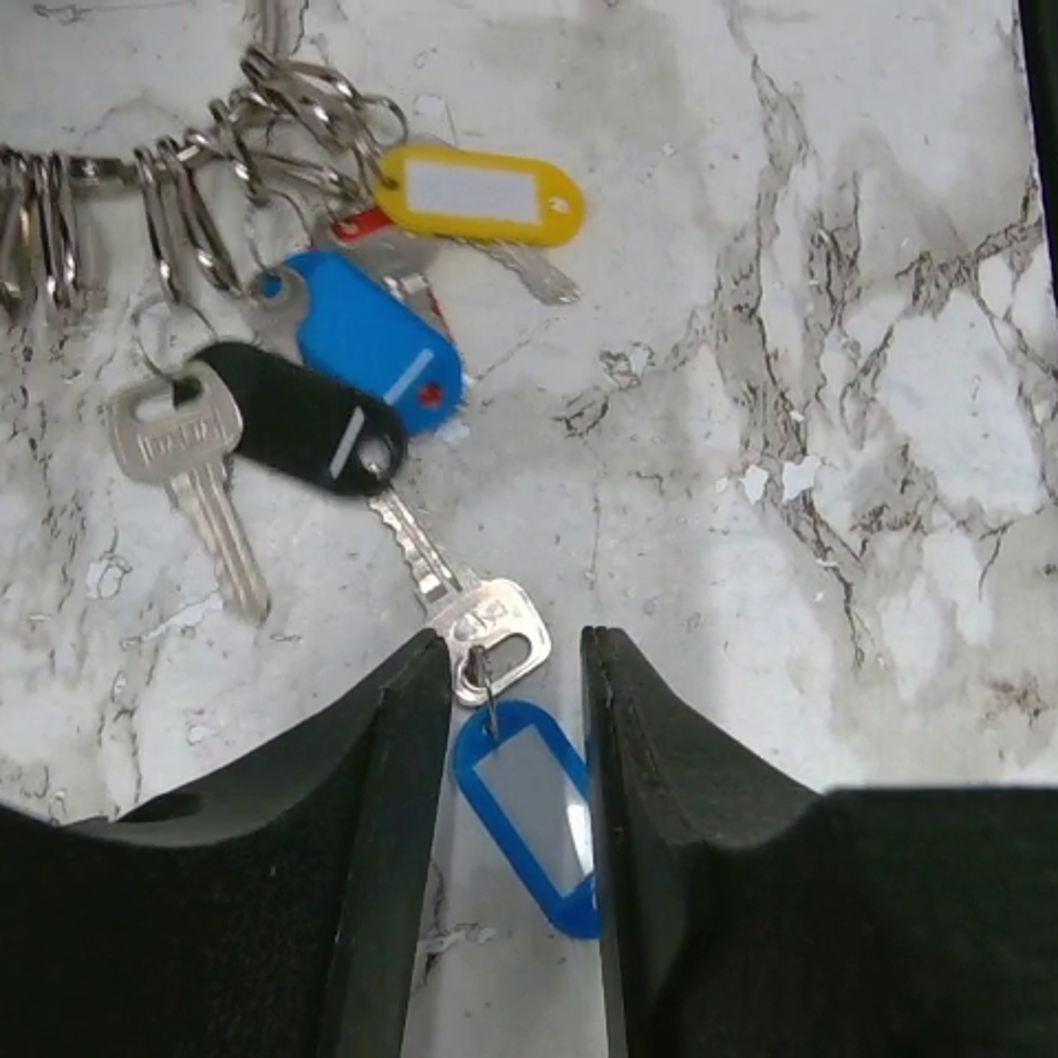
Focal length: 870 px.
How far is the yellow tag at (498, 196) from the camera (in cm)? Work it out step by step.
True size ≈ 4.9 cm
Edge pixels: (373, 182), (585, 207)
Apparent size = √((585 − 373)² + (207 − 182)²) = 213 px
Distance from the camera = focal length × true size / apparent size = 870 × 4.9 / 213 = 20.0 cm
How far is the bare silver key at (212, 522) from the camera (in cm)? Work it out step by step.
True size ≈ 5.4 cm
Edge pixels: (156, 379), (251, 621)
Apparent size = √((251 − 156)² + (621 − 379)²) = 260 px
Distance from the camera = focal length × true size / apparent size = 870 × 5.4 / 260 = 18.1 cm
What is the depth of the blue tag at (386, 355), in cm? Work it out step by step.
True size ≈ 3.7 cm
Edge pixels: (309, 299), (456, 407)
Apparent size = √((456 − 309)² + (407 − 299)²) = 182 px
Distance from the camera = focal length × true size / apparent size = 870 × 3.7 / 182 = 17.7 cm
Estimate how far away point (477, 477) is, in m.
0.18
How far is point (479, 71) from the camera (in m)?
0.21
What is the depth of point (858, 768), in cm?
17.9
